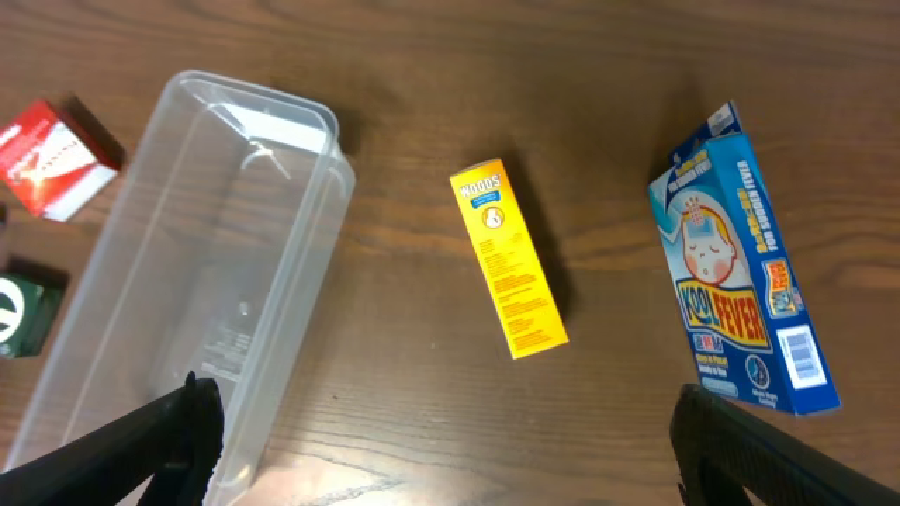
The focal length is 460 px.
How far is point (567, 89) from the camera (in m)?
0.404
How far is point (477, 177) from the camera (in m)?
0.338
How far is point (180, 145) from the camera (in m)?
0.338
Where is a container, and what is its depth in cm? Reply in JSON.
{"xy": [194, 301], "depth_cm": 39.6}
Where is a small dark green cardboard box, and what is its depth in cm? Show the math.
Location: (30, 301)
Edges: (31, 281), (31, 354)
Size in pixels = 354 - 281 = 73 px
Physical size ≈ 6.4 cm
Distance = focal length · physical size / size in pixels = 460 · 6.4 / 73 = 40.3 cm
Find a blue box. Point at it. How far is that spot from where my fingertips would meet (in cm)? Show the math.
Where the fingertips would meet: at (444, 418), depth ≈ 9.5 cm
Blue box: at (751, 332), depth ≈ 28.6 cm
Ahead = object depth - fingertip depth = 28.6 - 9.5 = 19.1 cm
Right of the fingertips ≈ 19.4 cm
Down from the fingertips ≈ 1.7 cm
Total distance = √(ahead² + right² + down²) = √(19.1² + 19.4² + 1.7²) = 27.3 cm
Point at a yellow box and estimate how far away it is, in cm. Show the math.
Location: (488, 205)
Edges: (472, 166), (542, 350)
Size in pixels = √((542 - 472)² + (350 - 166)²) = 197 px
Physical size ≈ 14.2 cm
Distance = focal length · physical size / size in pixels = 460 · 14.2 / 197 = 33.2 cm
